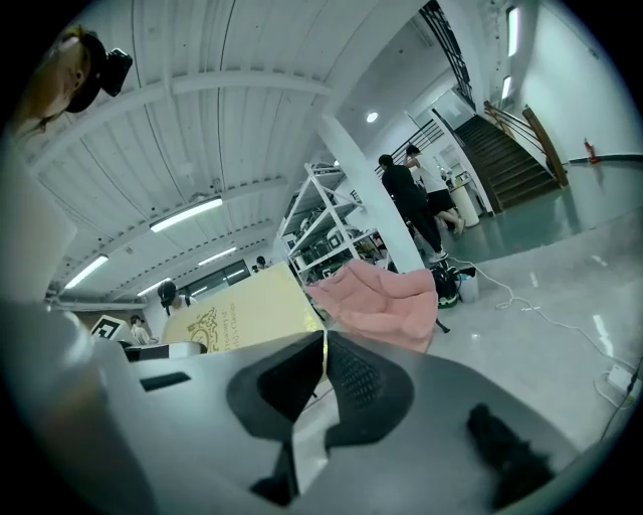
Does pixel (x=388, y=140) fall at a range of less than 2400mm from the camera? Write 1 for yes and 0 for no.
0

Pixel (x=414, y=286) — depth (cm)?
99.7cm

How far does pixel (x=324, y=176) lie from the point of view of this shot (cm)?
170.7cm

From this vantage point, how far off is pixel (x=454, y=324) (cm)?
102.9cm

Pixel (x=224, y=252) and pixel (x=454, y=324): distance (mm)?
5256mm

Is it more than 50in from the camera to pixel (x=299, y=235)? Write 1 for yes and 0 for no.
1

